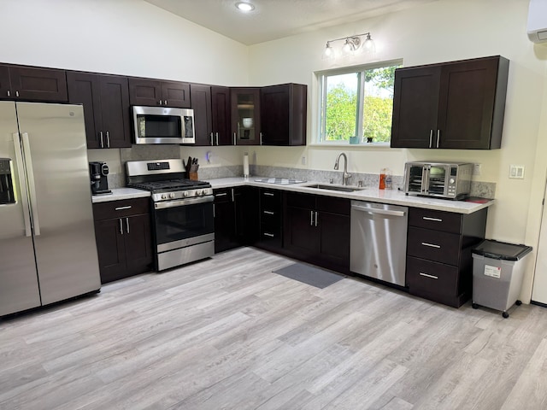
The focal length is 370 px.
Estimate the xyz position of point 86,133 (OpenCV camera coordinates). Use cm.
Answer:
(-187, -72, 371)

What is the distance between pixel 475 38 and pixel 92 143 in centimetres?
381

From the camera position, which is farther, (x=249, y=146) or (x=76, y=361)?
(x=249, y=146)

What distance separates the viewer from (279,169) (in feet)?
17.3

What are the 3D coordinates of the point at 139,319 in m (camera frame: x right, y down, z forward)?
(-1.11, 0.95, 3.06)

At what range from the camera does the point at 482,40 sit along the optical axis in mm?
3340

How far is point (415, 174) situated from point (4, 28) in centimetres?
409

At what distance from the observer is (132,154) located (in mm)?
4402

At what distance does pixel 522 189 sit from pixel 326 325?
2.10 metres

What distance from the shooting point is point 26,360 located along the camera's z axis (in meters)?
2.52

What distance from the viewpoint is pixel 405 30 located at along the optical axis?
12.5 feet

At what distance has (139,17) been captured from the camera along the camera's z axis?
429cm

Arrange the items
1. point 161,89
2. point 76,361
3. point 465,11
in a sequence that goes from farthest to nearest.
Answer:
point 161,89
point 465,11
point 76,361

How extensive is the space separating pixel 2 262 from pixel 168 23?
128 inches

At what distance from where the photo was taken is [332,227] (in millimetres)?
4016

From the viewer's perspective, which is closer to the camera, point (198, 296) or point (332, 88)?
point (198, 296)

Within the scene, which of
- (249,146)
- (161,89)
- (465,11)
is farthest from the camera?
(249,146)

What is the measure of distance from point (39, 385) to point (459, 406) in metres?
2.47

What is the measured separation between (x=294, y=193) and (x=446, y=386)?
2.58m

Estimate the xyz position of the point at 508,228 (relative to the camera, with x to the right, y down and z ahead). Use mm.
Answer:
(2127, 213, 3355)

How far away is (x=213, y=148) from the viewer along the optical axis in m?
5.23

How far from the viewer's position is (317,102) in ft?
15.8

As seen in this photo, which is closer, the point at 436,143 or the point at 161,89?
the point at 436,143
